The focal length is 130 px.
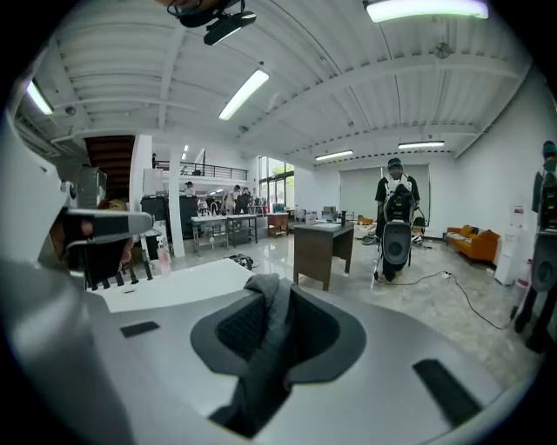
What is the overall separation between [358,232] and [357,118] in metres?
3.368

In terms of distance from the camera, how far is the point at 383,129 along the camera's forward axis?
234.8cm

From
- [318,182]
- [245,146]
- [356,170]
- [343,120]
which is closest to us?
[343,120]

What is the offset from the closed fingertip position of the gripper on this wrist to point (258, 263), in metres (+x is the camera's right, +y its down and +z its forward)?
(-0.413, 0.713, 2.228)

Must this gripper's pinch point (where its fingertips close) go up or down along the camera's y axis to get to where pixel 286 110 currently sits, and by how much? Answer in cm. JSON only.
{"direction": "up", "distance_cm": 208.3}

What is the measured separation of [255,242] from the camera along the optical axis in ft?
12.218

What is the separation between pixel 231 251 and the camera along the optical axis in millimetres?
2940

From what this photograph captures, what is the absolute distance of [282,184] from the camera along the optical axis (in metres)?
5.789

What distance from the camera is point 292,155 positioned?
4.543 metres

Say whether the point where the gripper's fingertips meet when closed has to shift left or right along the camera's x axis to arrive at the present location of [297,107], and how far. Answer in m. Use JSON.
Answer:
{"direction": "right", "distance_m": 0.274}

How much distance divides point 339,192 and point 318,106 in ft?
11.979

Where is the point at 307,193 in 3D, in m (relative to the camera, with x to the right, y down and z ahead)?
(1.158, -1.297, 5.734)

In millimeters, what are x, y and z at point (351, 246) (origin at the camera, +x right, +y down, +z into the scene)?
(1004, 350, 1757)

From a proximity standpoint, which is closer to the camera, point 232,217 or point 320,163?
point 232,217

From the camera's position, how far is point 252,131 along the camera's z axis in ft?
8.886

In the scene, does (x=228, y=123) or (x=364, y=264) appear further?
(x=228, y=123)

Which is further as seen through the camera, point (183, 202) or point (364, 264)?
point (183, 202)

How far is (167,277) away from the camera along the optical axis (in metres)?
0.661

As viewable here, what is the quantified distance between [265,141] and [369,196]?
422.5 cm

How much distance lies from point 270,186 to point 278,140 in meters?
2.699

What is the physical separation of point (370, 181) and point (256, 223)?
176.55 inches

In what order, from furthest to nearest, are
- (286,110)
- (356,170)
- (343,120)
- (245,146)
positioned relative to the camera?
(356,170) > (245,146) > (343,120) > (286,110)

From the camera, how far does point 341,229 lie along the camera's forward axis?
1372mm

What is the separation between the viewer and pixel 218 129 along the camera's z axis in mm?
2655

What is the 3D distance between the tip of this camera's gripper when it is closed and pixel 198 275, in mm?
932

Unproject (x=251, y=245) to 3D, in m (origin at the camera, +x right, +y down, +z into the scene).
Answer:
(-0.805, 0.630, 3.466)

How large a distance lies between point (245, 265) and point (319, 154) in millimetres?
4195
